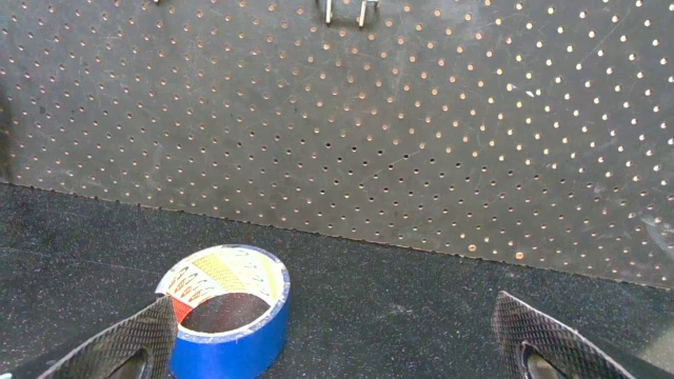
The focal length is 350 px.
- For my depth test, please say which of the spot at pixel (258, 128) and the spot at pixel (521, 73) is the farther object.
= spot at pixel (258, 128)
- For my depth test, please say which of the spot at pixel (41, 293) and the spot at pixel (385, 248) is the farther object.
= spot at pixel (385, 248)
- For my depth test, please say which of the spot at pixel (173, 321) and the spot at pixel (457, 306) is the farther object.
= spot at pixel (457, 306)
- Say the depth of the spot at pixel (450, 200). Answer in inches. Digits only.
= 13.8
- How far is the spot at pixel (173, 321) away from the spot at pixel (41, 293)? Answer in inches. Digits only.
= 10.5
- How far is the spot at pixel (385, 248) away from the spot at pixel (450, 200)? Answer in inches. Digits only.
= 3.3
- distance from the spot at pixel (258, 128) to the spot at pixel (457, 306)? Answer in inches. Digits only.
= 10.0
